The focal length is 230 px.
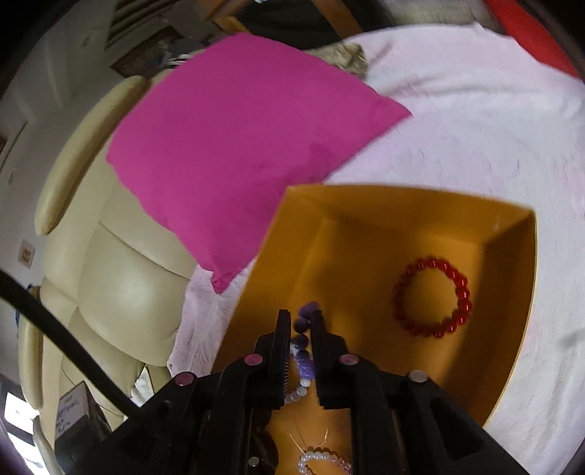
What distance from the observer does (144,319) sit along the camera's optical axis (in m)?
0.338

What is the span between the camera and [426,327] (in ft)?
0.450

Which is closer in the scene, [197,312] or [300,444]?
[300,444]

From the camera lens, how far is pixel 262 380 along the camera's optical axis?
0.233 feet

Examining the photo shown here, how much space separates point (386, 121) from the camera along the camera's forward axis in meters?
0.254

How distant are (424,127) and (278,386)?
1.069 feet

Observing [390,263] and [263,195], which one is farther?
[263,195]

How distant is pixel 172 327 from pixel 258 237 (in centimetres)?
24.8

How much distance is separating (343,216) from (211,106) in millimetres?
226

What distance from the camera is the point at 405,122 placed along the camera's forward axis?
256 mm

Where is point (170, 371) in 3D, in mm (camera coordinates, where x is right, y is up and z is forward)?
(-242, -220, 344)

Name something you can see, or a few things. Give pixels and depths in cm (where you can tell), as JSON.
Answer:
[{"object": "red bead bracelet", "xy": [433, 298]}, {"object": "open orange box", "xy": [366, 205], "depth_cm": 17.3}, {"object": "magenta pillow", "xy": [241, 135], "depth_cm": 23.4}]

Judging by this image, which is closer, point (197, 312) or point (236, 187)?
point (236, 187)

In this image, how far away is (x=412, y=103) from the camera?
268 millimetres

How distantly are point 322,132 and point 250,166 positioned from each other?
0.314 ft

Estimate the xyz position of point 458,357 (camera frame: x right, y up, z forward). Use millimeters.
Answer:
(113, -70, 115)

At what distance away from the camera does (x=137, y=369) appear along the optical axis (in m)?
0.443

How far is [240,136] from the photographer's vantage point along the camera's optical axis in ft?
0.767
